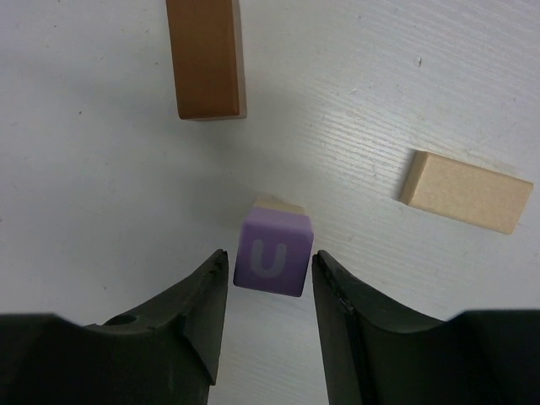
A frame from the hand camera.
1. How wide does the hand have to open to take the plain pale oblong block at column 443, row 186?
28 mm
2. Which has the larger depth value, the purple cube or the plain pale oblong block at column 443, row 186?
the plain pale oblong block
3. What is the length of the plain pale oblong block at column 443, row 186 at its widest or tallest, whichever is longer?
60 mm
4. what depth is the brown block at column 205, row 31 at
147 mm
